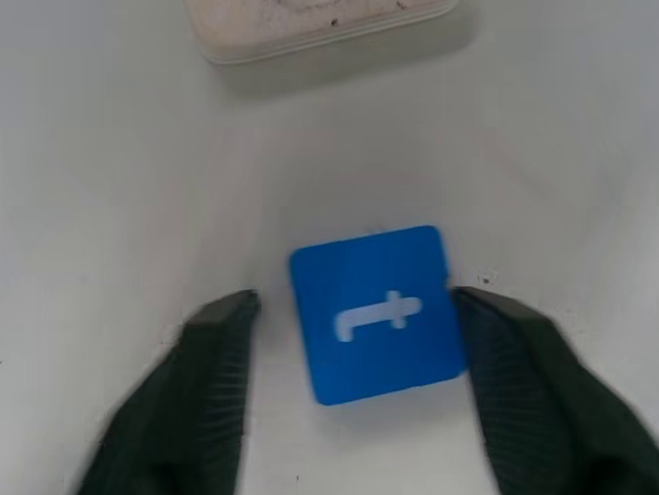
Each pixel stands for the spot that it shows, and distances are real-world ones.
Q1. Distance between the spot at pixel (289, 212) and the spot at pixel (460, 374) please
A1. 5.0 cm

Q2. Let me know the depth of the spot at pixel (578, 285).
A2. 10.8 cm

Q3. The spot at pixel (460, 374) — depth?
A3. 9.9 cm

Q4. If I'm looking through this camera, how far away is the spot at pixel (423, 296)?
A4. 9.7 cm

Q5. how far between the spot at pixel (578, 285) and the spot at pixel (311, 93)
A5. 7.3 cm

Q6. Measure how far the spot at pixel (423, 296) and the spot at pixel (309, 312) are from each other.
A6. 2.3 cm

